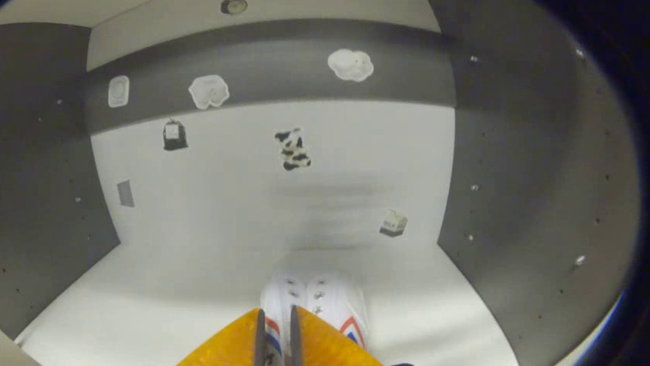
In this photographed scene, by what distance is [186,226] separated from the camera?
281 millimetres

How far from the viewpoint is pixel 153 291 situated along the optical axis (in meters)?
0.190

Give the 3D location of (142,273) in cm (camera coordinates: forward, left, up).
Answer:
(21.7, 21.5, -12.1)

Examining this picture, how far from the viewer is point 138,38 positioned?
0.664ft

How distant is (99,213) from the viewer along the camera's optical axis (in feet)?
0.799

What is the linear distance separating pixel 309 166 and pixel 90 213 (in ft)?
1.021

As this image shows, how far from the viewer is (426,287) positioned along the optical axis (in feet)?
0.738

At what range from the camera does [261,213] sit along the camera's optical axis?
0.284m

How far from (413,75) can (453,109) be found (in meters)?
0.068

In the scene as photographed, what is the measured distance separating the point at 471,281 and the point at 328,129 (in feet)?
0.812

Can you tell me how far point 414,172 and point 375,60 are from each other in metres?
0.153

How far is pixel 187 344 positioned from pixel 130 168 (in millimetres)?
258

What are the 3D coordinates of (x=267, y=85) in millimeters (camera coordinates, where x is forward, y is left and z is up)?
(245, 56, 122)

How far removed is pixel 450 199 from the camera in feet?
0.964

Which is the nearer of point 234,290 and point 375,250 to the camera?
point 234,290

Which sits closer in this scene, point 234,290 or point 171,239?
point 234,290

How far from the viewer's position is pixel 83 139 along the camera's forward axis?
0.704ft

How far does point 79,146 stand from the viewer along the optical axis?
0.207 meters

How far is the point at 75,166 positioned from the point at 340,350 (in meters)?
0.371

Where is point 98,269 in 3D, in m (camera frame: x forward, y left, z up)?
(0.204, 0.295, -0.124)

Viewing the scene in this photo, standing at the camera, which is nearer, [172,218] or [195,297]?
[195,297]
